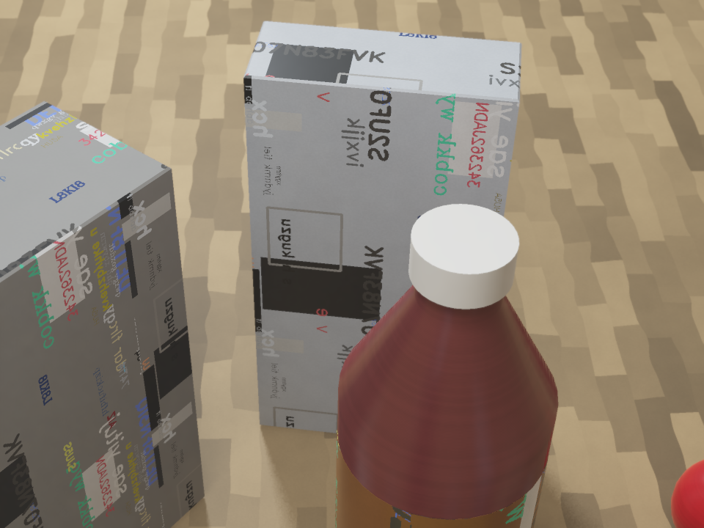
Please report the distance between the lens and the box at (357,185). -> 441 mm.
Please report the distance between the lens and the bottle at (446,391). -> 336 mm.
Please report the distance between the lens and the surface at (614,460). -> 530 mm.
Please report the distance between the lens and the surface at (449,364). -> 334 mm.
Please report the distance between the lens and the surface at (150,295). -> 413 mm.
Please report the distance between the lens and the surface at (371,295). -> 477 mm.
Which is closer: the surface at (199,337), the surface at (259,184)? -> The surface at (259,184).
